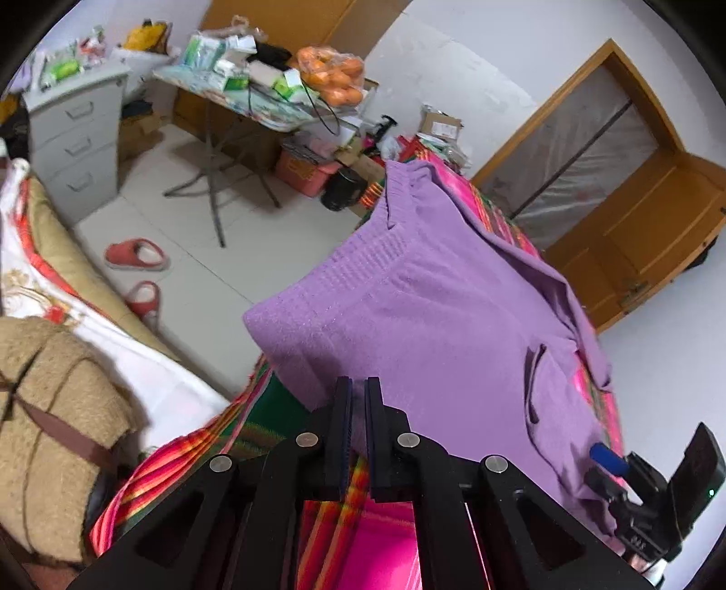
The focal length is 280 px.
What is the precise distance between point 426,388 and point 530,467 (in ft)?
0.394

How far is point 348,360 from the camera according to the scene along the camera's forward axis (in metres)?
0.134

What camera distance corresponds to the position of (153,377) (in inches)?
12.34

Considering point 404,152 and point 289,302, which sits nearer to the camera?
point 289,302

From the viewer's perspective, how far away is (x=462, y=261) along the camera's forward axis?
0.863 ft

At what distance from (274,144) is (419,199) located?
1.275 m

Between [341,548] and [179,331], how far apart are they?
2.751 feet

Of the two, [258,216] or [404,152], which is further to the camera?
[404,152]

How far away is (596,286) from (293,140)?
5.781 feet

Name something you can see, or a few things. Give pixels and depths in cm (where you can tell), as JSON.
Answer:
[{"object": "tiled floor", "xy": [218, 272], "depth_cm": 89.7}, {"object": "cluttered folding table", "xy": [254, 100], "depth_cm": 54.7}, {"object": "grey drawer cabinet", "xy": [77, 132]}]

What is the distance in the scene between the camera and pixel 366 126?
1.361m

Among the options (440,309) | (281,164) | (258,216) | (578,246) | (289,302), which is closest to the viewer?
(289,302)

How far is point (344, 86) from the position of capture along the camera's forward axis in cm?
74.9

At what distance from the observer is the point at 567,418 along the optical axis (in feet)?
0.728

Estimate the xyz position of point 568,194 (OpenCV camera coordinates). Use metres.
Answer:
(1.476, -0.847, 1.460)

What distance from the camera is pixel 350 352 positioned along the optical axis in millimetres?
137

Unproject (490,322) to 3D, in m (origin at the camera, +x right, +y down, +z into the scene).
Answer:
(0.109, 0.008, 0.220)

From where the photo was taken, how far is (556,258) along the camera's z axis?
5.240 ft
